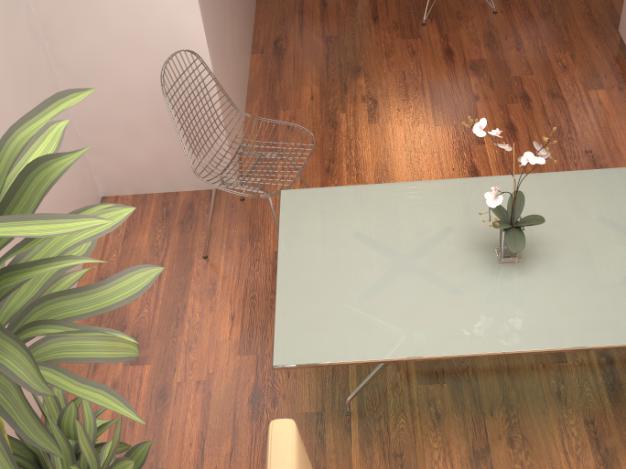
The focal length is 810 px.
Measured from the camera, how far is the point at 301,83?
504 cm

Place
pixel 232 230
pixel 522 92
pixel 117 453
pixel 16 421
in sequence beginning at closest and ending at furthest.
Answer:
pixel 16 421 → pixel 117 453 → pixel 232 230 → pixel 522 92

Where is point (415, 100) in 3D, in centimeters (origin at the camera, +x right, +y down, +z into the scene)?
(59, -77, 480)

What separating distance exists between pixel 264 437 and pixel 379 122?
2.18 metres

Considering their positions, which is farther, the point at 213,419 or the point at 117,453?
the point at 213,419

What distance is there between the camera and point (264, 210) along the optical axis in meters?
4.16

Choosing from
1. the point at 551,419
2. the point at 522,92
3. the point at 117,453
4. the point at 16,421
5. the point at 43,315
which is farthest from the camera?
the point at 522,92

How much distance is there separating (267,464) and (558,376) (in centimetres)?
157

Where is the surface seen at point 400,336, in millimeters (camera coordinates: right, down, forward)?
(293, 342, 2687)

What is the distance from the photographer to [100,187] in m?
4.34

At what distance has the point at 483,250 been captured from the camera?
297 cm

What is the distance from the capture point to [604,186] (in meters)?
3.18

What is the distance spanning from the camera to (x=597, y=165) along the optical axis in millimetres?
4190

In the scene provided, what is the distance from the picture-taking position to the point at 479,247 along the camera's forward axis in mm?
2984

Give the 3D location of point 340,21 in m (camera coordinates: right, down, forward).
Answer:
(0.19, -1.39, 5.58)

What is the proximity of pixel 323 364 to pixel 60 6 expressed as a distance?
2.07 metres

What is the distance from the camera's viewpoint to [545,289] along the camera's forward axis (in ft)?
9.15

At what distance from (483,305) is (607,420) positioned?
29.9 inches

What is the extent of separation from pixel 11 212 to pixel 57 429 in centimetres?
44

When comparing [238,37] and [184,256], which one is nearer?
[184,256]

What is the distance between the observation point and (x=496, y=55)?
16.7 ft

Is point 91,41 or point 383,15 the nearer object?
point 91,41

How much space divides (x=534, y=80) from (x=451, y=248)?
221 centimetres
